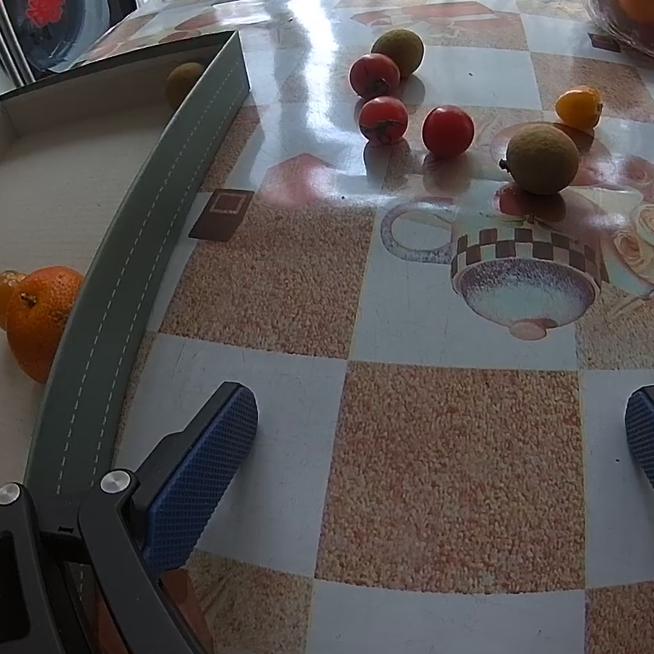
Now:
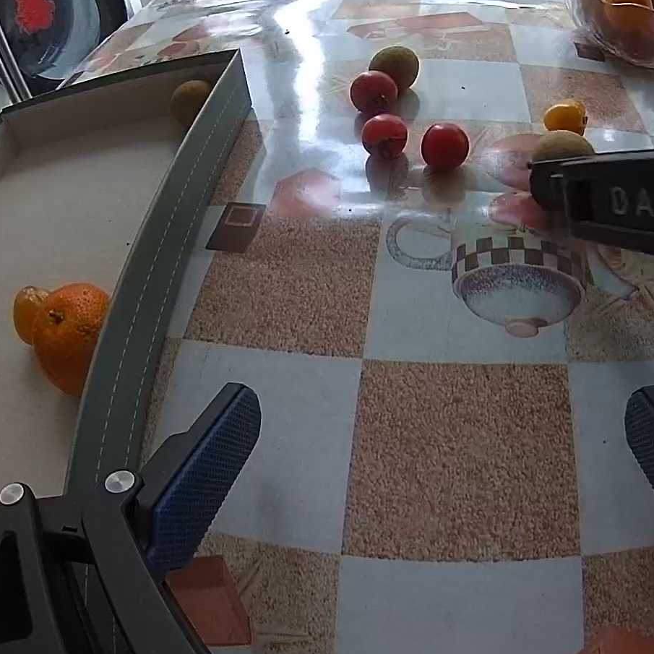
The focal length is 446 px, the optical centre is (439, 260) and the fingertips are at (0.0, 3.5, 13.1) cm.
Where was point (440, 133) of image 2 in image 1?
[443, 116]
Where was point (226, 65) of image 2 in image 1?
[221, 46]
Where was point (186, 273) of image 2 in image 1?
[169, 263]
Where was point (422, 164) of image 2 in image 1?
[423, 150]
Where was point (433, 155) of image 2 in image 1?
[435, 140]
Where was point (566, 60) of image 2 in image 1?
[579, 50]
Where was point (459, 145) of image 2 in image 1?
[463, 131]
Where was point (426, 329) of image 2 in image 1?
[419, 328]
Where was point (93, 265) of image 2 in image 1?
[76, 251]
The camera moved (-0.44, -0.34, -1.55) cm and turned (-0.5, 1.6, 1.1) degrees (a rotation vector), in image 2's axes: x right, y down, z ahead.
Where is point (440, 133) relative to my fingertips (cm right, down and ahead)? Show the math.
Same point in image 1: (443, 116)
Lens distortion: small
Without the rotation = (443, 116) rotated by (0.5, -1.6, -1.1) degrees = (428, 112)
Shift in y = 112 - 133 = -21 px
Pixels from centre = 112 - 260 = -148 px
Depth = (focal length * move down - pixels from centre * move ahead) / shift = (446 * (-0.34) - (-148) * (-1.55)) / (-21) = (-151.64 - 229.4) / (-21) = -381.04 / (-21) = 18.1 cm
Right of the camera ~ 0.0 cm
Down from the camera ~ -5.3 cm
From the fingertips = (right, down, depth) - fingertips = (0.0, -5.3, 18.1) - (0.0, 3.5, 13.1) = (0.0, -8.8, 5.0) cm
Is that point where the fingertips would close? no
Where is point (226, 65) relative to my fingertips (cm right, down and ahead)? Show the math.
Same point in image 1: (221, 46)
Lens distortion: too large to triangulate
Depth ~ 19.8 cm
Right of the camera ~ -11.2 cm
Down from the camera ~ -10.2 cm
From the fingertips = (right, down, depth) - fingertips = (-11.2, -10.2, 19.8) - (0.0, 3.5, 13.1) = (-11.2, -13.7, 6.7) cm
Is that point where the fingertips would close? no
